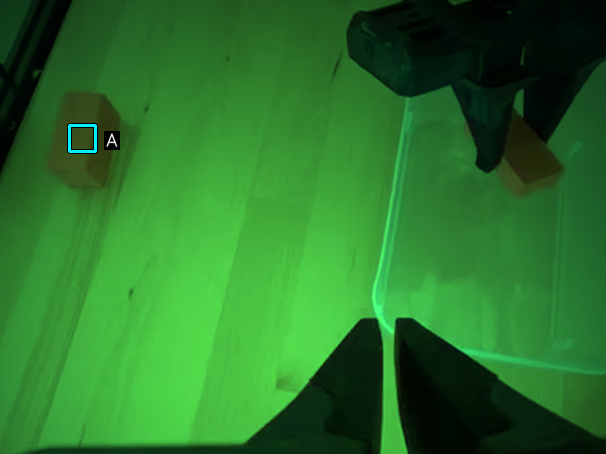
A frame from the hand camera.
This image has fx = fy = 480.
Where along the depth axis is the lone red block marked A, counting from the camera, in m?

0.332

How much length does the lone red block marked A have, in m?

0.071

